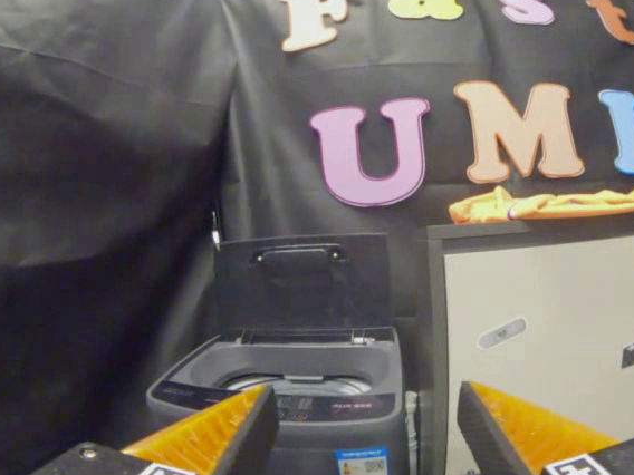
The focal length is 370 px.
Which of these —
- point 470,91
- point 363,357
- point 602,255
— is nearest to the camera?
point 602,255

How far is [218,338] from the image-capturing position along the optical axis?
0.717 metres

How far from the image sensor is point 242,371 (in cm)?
67.9

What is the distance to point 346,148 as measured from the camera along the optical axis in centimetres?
91.5

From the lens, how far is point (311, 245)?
2.257ft

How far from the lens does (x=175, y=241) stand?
0.758 metres

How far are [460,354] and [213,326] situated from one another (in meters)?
0.610

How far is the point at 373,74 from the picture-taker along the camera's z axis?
0.880 metres

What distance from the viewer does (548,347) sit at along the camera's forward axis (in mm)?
329

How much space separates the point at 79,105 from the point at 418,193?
76.9 centimetres

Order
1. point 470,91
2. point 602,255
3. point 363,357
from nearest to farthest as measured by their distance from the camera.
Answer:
point 602,255
point 363,357
point 470,91

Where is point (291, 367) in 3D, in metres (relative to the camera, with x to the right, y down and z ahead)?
(-0.055, 0.286, 0.665)

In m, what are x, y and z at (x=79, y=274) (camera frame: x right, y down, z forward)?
(-0.389, 0.066, 0.501)

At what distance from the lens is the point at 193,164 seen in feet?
2.569

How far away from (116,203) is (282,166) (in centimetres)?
48.0

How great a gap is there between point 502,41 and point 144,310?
118.2 centimetres

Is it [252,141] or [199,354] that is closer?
[199,354]

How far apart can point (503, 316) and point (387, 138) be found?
666 millimetres

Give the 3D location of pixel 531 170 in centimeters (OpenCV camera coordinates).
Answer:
(52.4, -19.6, 77.8)

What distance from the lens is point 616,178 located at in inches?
28.88

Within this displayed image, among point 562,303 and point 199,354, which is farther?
point 199,354

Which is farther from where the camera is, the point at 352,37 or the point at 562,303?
the point at 352,37

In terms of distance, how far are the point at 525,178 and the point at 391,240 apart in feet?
1.260
